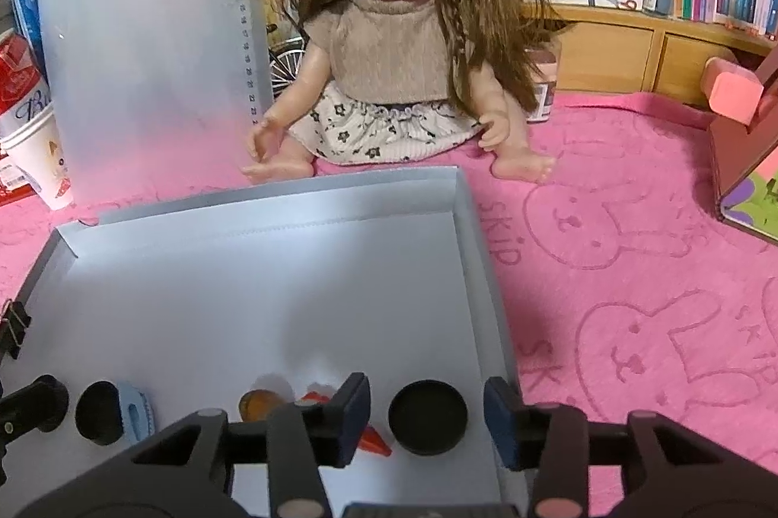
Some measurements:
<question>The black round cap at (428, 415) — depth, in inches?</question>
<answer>7.1in</answer>
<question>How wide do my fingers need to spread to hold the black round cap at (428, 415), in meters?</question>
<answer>0.033m</answer>
